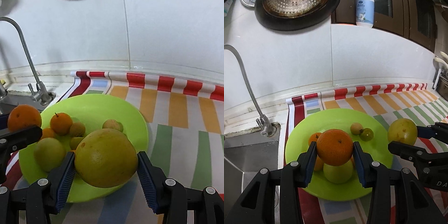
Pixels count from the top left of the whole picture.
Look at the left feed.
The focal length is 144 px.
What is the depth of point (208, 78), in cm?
26.5
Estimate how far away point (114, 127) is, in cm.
22.0
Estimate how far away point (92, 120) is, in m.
0.268
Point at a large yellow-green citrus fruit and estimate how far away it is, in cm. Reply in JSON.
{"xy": [106, 158], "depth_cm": 9.2}
